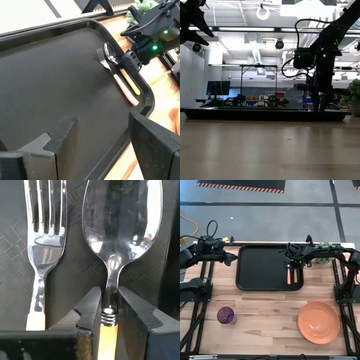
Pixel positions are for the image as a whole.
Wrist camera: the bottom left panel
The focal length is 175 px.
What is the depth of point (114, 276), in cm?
9.9
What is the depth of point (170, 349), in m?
0.048
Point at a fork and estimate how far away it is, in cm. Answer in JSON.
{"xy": [43, 231], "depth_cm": 10.6}
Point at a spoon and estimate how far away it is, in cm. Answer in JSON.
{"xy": [121, 215], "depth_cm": 8.9}
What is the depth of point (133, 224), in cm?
9.0
